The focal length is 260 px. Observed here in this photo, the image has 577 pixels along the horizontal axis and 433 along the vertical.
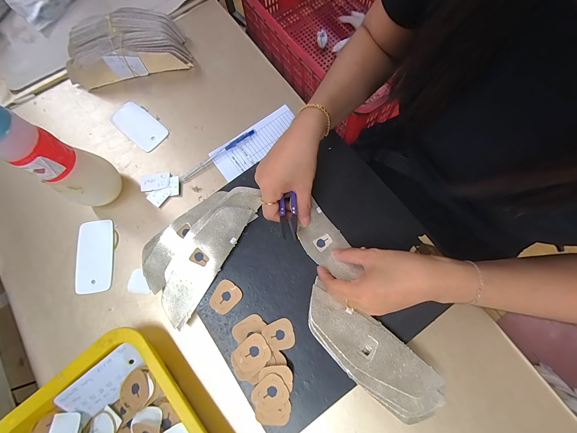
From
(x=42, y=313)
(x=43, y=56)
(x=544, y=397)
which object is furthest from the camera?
(x=43, y=56)

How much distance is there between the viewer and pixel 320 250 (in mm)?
348

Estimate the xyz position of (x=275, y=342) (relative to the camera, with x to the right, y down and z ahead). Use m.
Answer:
(-0.016, 0.151, 0.317)

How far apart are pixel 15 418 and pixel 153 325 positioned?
6.17 inches

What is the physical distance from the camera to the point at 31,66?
1.538 ft

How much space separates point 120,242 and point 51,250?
102 millimetres

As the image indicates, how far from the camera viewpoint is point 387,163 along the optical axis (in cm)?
39.8

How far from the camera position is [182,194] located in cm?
40.3

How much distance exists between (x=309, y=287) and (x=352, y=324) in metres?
0.07

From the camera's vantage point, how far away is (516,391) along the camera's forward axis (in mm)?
313

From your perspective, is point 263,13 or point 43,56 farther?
point 263,13

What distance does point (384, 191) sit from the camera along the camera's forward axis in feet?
1.21

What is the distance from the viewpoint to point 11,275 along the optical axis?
38.1cm

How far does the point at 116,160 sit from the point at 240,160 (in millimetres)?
199

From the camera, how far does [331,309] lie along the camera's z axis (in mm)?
315

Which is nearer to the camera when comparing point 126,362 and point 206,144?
point 126,362

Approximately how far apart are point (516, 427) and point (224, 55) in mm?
678

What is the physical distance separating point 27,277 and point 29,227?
2.99 inches

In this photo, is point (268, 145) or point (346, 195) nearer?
point (346, 195)

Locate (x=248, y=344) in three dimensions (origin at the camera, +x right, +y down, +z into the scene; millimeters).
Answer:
(-47, 151, 311)

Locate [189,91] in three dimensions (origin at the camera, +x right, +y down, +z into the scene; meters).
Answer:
(-0.168, -0.212, 0.447)

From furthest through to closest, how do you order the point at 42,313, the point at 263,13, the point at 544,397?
the point at 263,13
the point at 42,313
the point at 544,397

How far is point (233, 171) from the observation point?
41.1 cm
